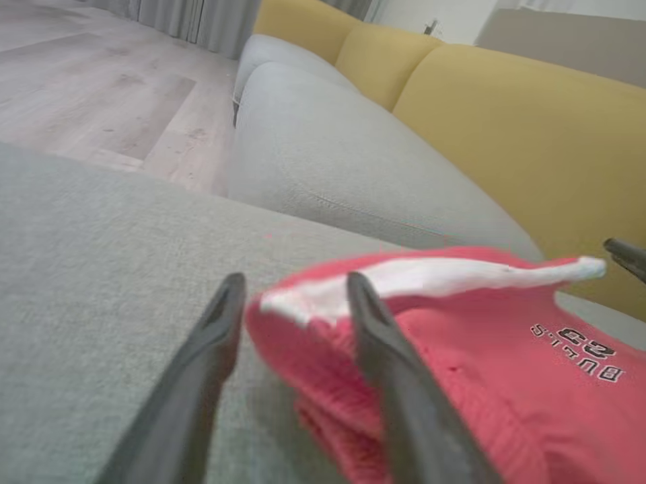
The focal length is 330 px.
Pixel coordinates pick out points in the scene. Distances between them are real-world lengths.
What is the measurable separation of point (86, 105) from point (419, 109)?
4.049 ft

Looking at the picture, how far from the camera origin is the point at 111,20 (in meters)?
2.431

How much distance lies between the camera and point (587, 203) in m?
0.661

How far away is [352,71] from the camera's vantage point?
79.50 inches

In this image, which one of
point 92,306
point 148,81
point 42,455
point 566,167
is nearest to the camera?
point 42,455

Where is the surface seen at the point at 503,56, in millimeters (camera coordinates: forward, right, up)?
(1052, 546, 564)

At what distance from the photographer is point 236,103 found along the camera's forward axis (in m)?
1.476

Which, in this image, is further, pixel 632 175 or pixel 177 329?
pixel 632 175

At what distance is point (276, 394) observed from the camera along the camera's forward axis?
12.9 cm

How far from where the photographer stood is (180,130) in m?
1.271

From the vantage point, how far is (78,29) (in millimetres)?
1877

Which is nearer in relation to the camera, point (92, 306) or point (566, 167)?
point (92, 306)

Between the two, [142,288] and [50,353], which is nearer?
[50,353]

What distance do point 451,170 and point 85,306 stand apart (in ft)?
2.588

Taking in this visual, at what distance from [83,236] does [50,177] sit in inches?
2.64

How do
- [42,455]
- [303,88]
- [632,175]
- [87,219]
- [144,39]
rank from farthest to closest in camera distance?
[144,39] → [303,88] → [632,175] → [87,219] → [42,455]

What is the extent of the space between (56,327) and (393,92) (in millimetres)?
1653

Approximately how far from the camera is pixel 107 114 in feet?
3.699

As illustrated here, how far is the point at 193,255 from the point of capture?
180mm

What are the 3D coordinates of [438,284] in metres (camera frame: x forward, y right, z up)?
(0.155, 0.053, -0.020)

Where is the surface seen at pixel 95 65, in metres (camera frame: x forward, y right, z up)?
(1.483, -1.078, 0.846)

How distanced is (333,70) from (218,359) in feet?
6.162

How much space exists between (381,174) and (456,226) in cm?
14.6
